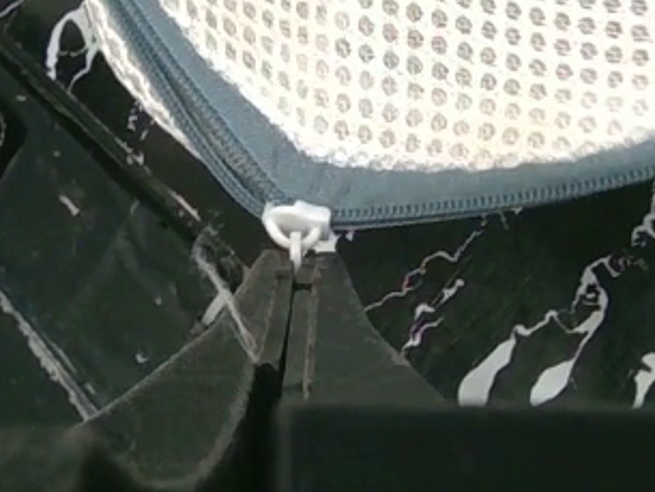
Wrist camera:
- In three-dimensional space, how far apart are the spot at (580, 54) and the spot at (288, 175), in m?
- around 0.049 m
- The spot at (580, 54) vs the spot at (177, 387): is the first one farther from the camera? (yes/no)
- yes
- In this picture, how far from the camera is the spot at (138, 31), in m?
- around 0.152 m
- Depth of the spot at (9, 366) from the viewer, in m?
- around 0.343 m
